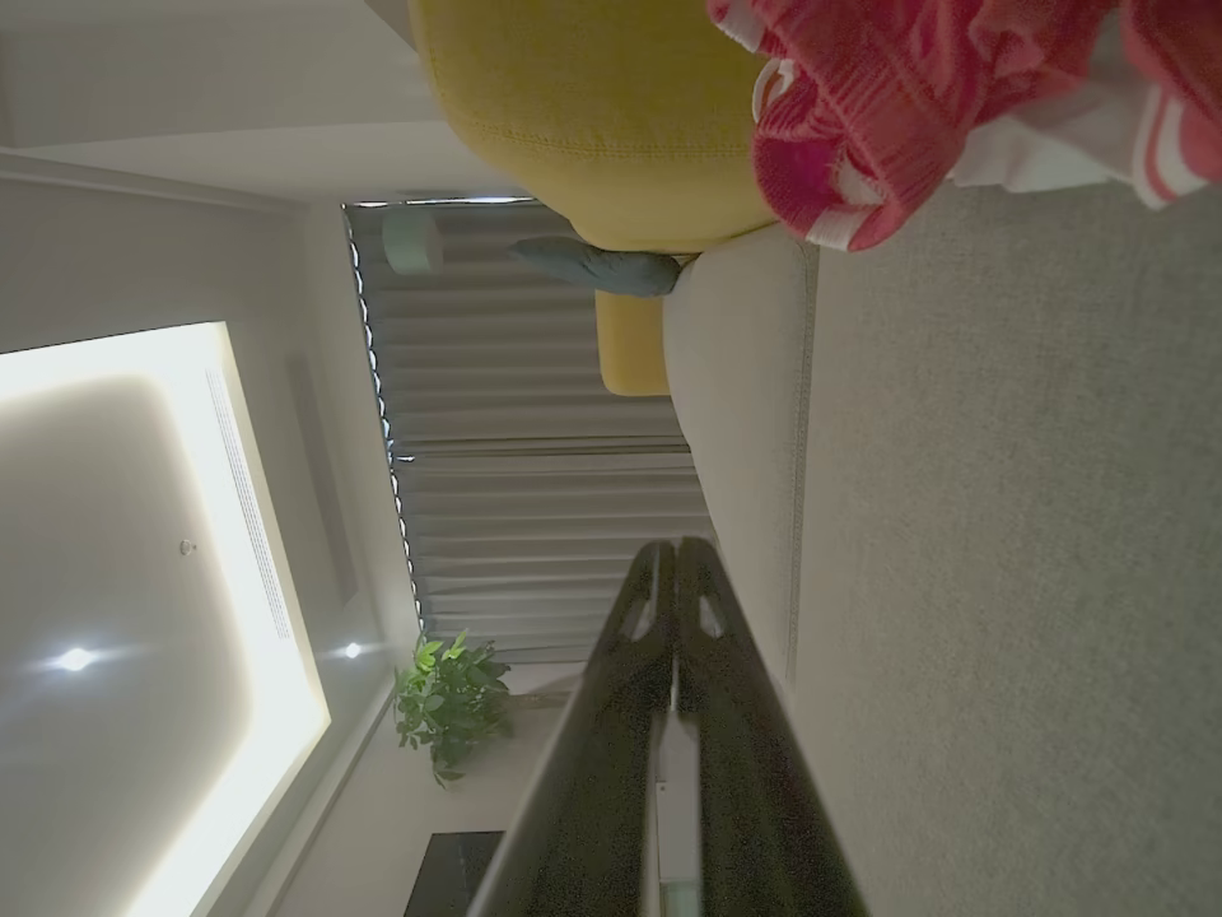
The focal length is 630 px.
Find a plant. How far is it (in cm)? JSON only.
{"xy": [451, 692], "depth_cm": 354.4}
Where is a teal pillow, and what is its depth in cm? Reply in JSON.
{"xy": [615, 271], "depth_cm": 179.9}
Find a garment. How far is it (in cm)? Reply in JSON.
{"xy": [904, 71], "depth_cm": 12.7}
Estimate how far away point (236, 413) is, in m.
2.837
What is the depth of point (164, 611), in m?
2.426
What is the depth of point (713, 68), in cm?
46.9
